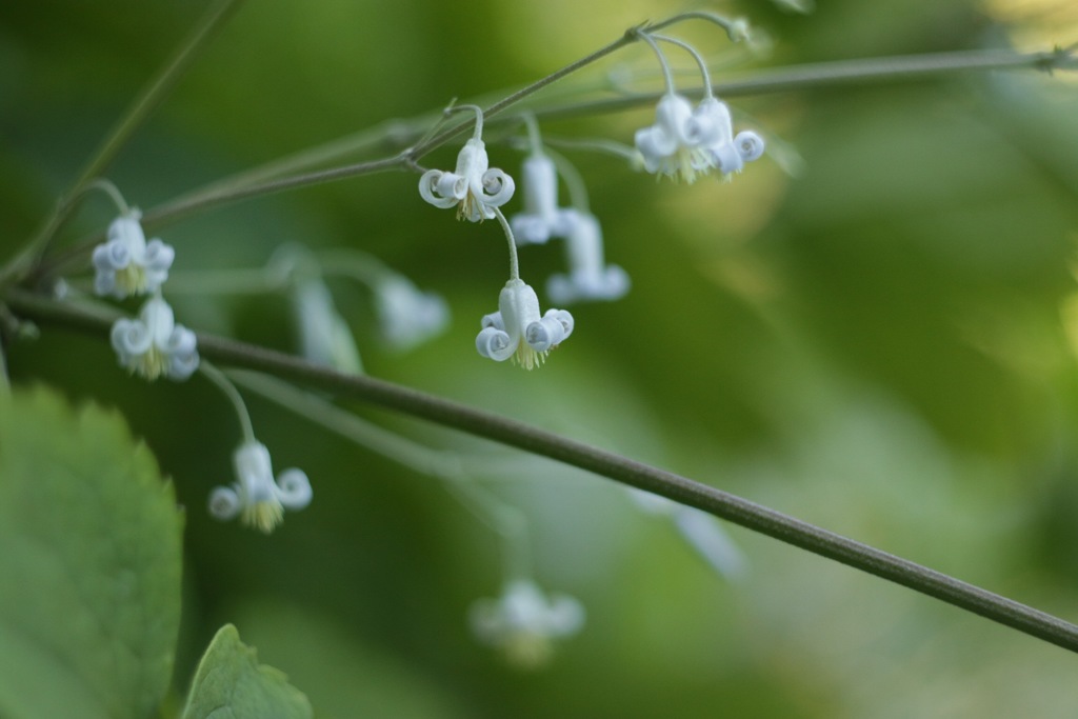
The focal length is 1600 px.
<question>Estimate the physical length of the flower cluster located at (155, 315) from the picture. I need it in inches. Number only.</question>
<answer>1.4</answer>
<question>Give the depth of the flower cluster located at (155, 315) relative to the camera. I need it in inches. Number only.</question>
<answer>11.4</answer>
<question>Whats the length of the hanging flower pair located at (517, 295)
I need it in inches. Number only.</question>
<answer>1.7</answer>
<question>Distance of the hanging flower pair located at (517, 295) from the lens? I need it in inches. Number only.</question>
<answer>10.3</answer>
